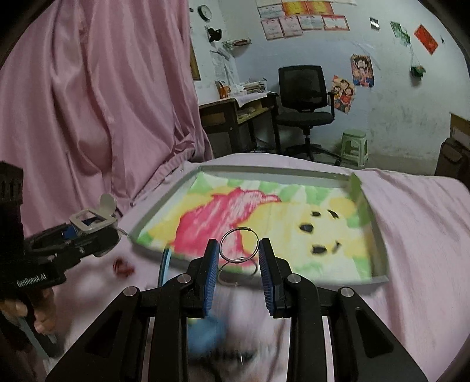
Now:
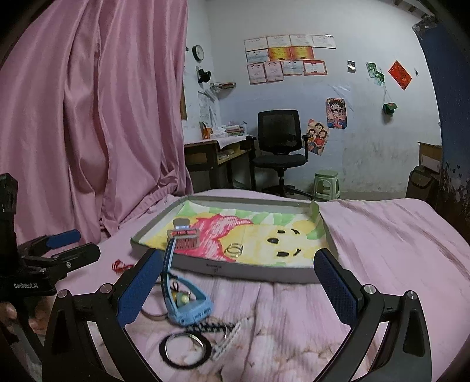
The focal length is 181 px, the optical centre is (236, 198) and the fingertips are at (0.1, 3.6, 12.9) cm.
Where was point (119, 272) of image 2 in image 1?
[121, 276]
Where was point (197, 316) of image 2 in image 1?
[206, 345]
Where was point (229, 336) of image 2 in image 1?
[244, 368]
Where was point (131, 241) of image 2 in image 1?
[128, 236]
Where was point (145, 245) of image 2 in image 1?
[144, 240]
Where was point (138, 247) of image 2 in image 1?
[135, 244]
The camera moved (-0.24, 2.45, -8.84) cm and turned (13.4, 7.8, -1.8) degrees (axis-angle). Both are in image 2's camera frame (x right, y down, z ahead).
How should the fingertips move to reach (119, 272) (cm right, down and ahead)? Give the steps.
Match in image 1: (121, 276)
Lens distortion: large, but it mostly cancels out here
With the camera's turn undone = (121, 276) rotated by (-13.4, -7.8, 1.8) degrees = (56, 341)
Shift in y = 341 - 272 = 69 px
Pixels from centre = 341 - 198 = 143 px
Depth = (focal length * move down - pixels from centre * move ahead) / shift = (181 * 2.45 - 143 * (-8.84)) / 69 = (443.45 - (-1264.12)) / 69 = 1707.57 / 69 = 24.7 cm
Right of the camera: about -20.4 cm
Down from the camera: about 12.9 cm
Offset = (right, down, depth) - fingertips = (-20.4, 12.9, 24.7) - (0.1, 3.6, 12.9) = (-20.5, 9.3, 11.8) cm
Between the fingers? no
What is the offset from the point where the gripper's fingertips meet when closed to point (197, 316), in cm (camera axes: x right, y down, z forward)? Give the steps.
Match in image 1: (206, 345)
Lens distortion: too large to triangulate
Estimated depth: about 17.2 cm
Right of the camera: about -4.5 cm
Down from the camera: about 13.6 cm
Offset = (right, down, depth) - fingertips = (-4.5, 13.6, 17.2) - (0.1, 3.6, 12.9) = (-4.6, 10.0, 4.3) cm
Between the fingers? no
